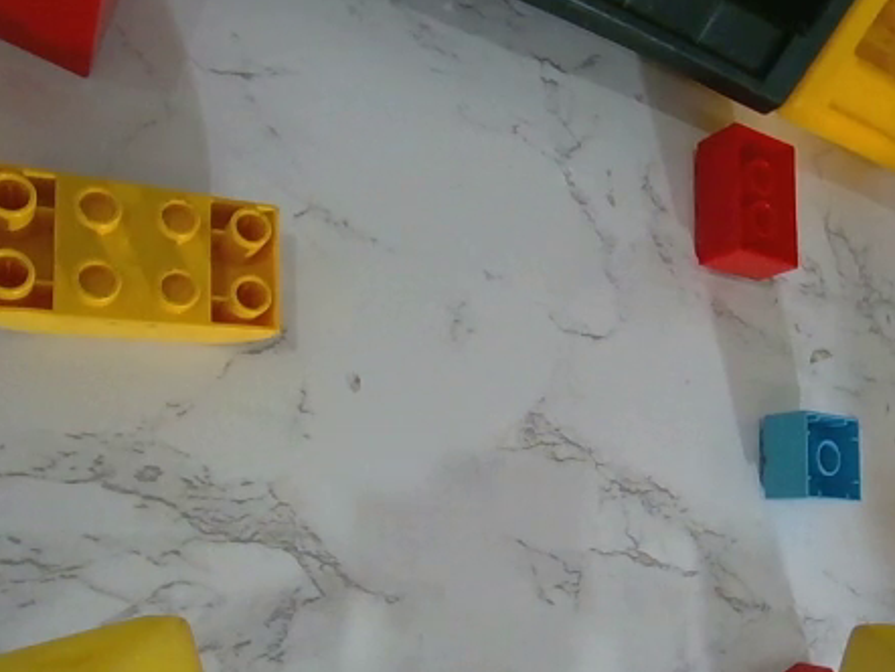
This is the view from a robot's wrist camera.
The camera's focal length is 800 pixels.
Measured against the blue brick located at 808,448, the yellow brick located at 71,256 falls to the left in the image.
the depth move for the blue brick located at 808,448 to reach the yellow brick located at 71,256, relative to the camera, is closer
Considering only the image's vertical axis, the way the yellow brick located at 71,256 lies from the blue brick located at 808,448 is up.
